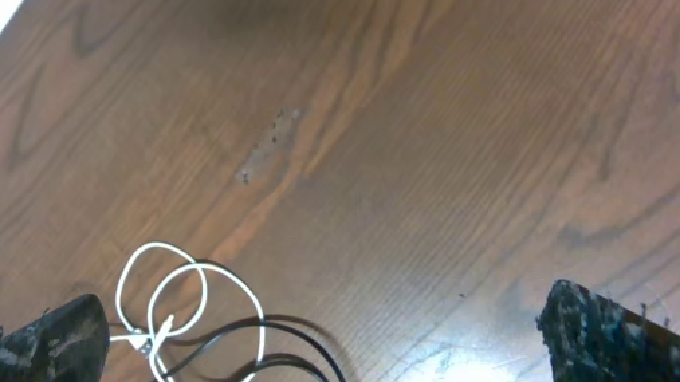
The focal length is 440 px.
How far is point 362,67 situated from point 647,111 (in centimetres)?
21.9

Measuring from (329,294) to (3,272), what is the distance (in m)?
0.338

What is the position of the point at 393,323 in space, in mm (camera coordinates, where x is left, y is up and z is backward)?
(-43, -109, -366)

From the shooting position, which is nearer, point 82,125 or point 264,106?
point 264,106

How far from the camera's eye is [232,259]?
0.387 meters

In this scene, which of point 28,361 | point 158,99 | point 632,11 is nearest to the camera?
point 28,361

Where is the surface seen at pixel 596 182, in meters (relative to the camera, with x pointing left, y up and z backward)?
(-0.195, 0.007, -0.344)

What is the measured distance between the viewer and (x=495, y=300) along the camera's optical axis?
13.94 inches

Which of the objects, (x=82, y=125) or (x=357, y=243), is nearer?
(x=357, y=243)

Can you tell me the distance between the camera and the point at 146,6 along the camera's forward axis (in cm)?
40.2

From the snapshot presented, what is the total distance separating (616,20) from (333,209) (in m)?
0.266

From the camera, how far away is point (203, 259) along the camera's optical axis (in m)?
0.391

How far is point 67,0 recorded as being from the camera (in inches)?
16.33

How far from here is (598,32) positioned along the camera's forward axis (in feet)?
1.127

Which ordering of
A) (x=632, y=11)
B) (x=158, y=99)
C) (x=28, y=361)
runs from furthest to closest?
(x=158, y=99) > (x=632, y=11) > (x=28, y=361)

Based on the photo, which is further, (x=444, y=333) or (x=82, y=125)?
(x=82, y=125)

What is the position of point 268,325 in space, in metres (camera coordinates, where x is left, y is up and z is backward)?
(0.062, -0.116, -0.377)

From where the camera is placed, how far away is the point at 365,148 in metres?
0.370

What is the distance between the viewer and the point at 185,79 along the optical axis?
39.5 cm

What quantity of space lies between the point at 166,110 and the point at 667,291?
0.435m

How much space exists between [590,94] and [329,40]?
213mm

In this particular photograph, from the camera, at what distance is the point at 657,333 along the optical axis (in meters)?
0.073

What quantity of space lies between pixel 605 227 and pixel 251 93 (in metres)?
0.307
